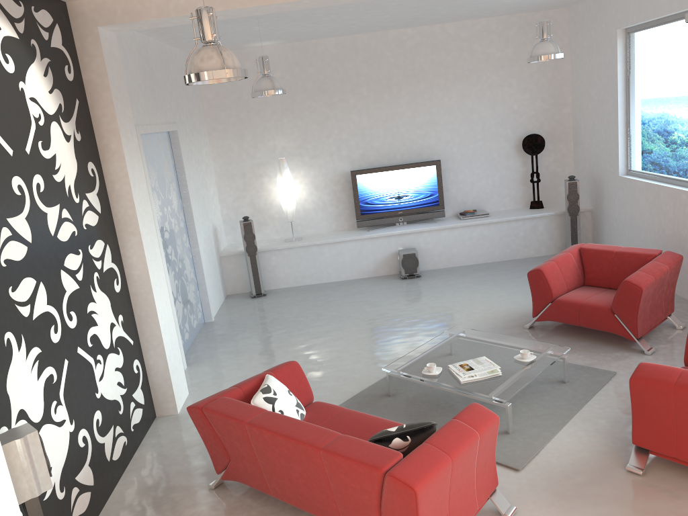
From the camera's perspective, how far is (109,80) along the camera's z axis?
4.69 meters

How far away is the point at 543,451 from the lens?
4123mm

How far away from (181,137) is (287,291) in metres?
2.66

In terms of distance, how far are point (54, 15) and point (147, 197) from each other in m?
1.58

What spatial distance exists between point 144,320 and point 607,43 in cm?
654

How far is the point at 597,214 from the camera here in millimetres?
8542

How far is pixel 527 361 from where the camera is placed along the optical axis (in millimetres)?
4820

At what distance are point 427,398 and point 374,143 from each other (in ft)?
16.3

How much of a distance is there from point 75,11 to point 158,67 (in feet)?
7.52

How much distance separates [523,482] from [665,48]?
17.1 feet

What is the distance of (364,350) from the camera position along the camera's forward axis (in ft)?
20.5

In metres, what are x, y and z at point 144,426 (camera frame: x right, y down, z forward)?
(-1.69, 1.43, 5.04)

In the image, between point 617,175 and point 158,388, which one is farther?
point 617,175

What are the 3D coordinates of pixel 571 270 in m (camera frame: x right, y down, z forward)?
(2.36, 0.13, 6.20)

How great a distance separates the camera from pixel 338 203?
30.4ft

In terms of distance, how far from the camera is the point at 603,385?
489 centimetres

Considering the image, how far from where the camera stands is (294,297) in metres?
8.37

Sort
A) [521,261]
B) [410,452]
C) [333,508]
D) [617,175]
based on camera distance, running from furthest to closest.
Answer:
[521,261] > [617,175] > [333,508] > [410,452]

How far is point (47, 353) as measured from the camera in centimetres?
364

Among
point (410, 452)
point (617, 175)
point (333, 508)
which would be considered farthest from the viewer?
point (617, 175)

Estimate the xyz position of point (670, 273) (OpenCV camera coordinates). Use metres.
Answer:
(3.09, 0.14, 5.63)

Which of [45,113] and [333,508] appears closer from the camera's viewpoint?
[333,508]

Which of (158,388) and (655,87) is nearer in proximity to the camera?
(158,388)
